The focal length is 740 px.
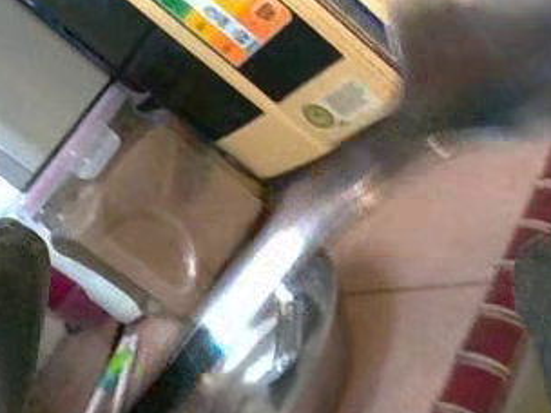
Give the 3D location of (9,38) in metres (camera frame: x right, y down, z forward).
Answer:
(-0.181, -0.114, 0.485)

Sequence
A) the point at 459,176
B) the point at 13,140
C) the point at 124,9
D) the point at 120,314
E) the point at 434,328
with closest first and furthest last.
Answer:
the point at 434,328 < the point at 459,176 < the point at 124,9 < the point at 13,140 < the point at 120,314

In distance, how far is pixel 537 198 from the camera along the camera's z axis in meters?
0.272

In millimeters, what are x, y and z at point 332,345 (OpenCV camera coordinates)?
(23, 56, 291)

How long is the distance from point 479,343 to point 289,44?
189mm

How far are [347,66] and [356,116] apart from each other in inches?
1.41

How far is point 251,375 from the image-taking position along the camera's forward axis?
1.193 feet

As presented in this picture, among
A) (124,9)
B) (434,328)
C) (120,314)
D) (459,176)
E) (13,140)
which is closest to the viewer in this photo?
(434,328)

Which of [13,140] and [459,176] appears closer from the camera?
[459,176]

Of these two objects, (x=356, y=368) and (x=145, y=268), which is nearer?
(x=356, y=368)

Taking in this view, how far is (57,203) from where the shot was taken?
480mm

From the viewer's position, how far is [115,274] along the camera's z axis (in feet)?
1.624

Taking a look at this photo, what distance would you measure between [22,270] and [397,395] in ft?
0.659

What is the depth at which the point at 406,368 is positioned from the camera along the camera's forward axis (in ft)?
0.880

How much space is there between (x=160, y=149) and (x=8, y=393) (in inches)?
16.06

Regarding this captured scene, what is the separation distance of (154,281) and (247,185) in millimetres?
94

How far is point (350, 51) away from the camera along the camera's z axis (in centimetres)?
35.4

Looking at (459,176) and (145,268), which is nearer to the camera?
(459,176)

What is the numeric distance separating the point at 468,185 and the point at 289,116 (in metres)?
0.136

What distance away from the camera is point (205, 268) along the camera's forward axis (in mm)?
484

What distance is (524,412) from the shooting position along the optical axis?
0.236 m

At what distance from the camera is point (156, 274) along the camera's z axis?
0.478m

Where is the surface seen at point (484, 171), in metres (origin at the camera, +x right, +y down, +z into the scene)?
(0.091, -0.015, 0.316)
